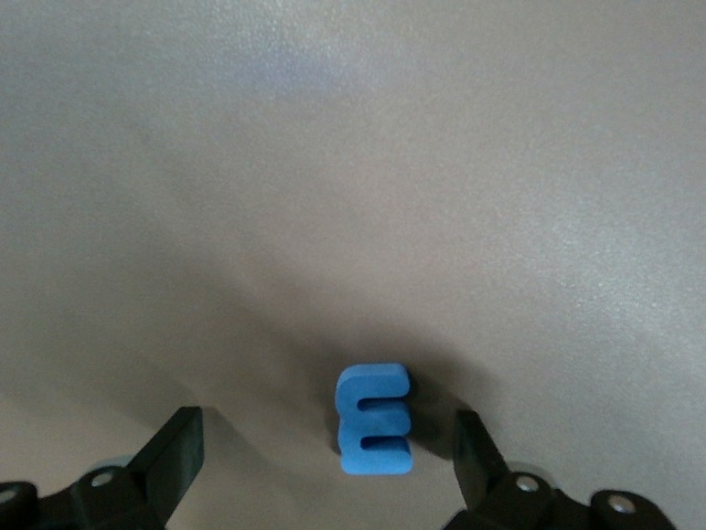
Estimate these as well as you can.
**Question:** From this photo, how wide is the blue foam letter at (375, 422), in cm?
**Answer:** The estimated width of the blue foam letter at (375, 422) is 2.3 cm.

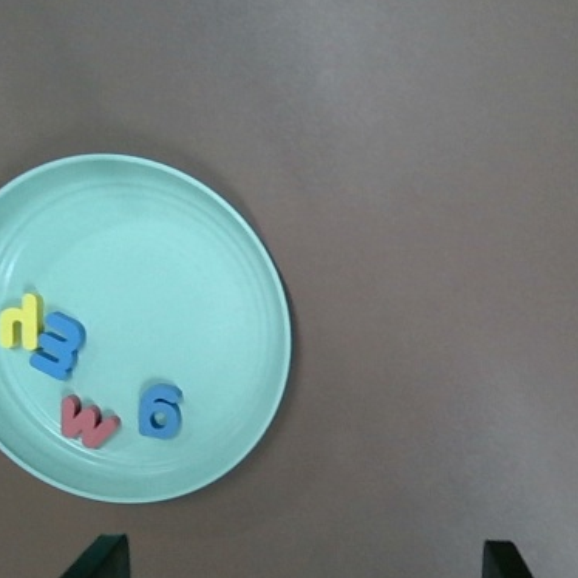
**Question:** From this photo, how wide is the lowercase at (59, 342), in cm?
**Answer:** The estimated width of the lowercase at (59, 342) is 2.4 cm.

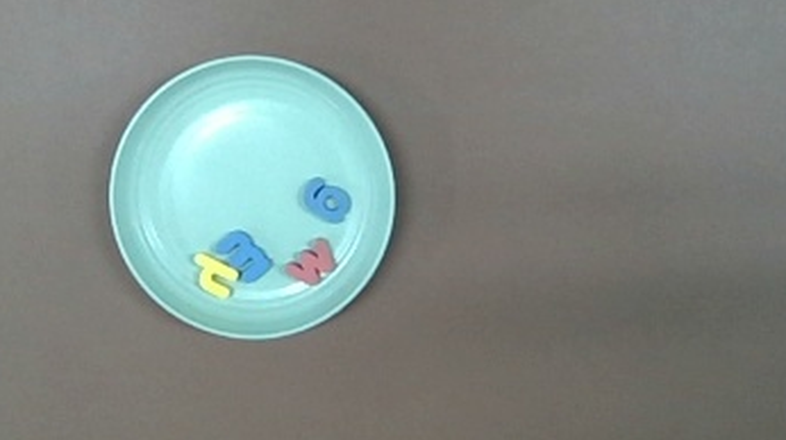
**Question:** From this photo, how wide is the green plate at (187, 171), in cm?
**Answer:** The estimated width of the green plate at (187, 171) is 20.0 cm.

